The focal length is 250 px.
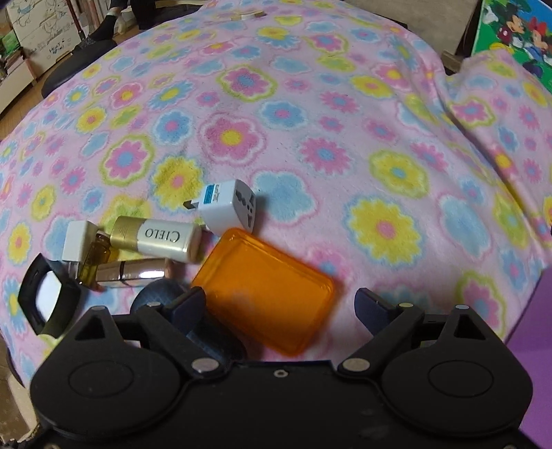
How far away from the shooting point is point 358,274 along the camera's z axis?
178 millimetres

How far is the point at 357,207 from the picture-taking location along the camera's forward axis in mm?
201

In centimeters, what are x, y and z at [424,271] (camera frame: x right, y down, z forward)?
(11.0, 3.3, 17.7)

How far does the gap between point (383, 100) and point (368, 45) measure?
158 mm

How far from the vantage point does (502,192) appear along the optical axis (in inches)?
8.66

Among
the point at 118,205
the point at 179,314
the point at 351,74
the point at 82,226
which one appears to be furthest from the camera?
the point at 351,74

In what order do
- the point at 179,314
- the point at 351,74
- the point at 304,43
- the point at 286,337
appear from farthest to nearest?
the point at 304,43, the point at 351,74, the point at 286,337, the point at 179,314

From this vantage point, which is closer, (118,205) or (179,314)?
(179,314)

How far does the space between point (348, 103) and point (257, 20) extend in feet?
1.092

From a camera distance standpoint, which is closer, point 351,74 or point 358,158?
point 358,158

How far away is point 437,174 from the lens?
0.711ft

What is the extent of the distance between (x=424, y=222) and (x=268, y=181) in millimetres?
137

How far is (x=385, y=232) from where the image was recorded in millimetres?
191

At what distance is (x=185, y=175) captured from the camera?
0.221 metres

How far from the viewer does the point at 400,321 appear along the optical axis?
0.077 meters

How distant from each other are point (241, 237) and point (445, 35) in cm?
67.1

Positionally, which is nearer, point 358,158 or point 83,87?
point 358,158

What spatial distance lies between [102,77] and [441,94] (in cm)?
62.5

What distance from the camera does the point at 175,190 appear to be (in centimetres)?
21.6

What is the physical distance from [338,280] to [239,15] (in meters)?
0.574

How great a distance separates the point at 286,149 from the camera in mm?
230

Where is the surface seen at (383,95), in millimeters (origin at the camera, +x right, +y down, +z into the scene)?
(125, -165, 272)

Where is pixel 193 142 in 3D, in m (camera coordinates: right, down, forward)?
(-0.088, -0.085, 0.235)
